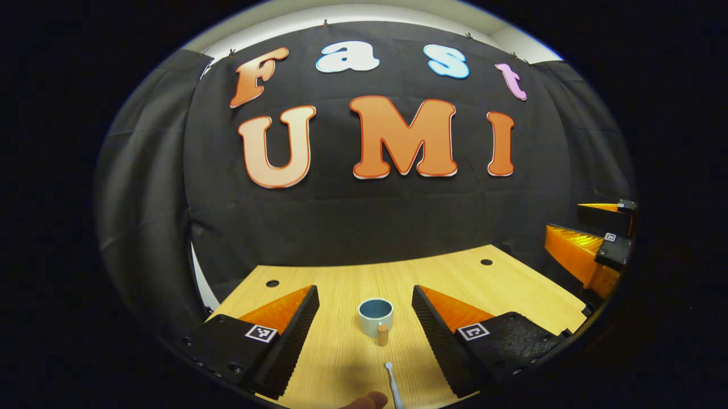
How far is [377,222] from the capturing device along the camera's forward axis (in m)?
0.717

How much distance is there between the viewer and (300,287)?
1.939ft

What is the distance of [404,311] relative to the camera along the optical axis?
17.35 inches

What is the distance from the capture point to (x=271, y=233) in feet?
2.356

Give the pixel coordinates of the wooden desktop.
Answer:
(512, 289)

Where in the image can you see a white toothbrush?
(393, 385)

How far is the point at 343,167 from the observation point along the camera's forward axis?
662 millimetres

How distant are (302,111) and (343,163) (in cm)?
29.8

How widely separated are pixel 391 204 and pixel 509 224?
66.2 centimetres

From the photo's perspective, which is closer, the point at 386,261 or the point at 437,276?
the point at 437,276

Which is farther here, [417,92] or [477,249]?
[477,249]

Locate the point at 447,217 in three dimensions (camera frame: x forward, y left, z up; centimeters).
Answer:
(70.6, -35.3, -4.1)

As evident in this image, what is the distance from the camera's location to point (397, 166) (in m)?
0.652

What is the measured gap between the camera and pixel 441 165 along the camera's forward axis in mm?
643

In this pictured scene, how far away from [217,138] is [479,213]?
1.280m

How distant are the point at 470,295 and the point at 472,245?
362 millimetres

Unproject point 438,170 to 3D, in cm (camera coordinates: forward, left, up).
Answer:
(64.7, -29.2, 16.7)

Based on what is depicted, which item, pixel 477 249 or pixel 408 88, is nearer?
pixel 408 88

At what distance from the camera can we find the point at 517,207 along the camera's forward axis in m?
0.697

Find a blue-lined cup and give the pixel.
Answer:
(376, 318)
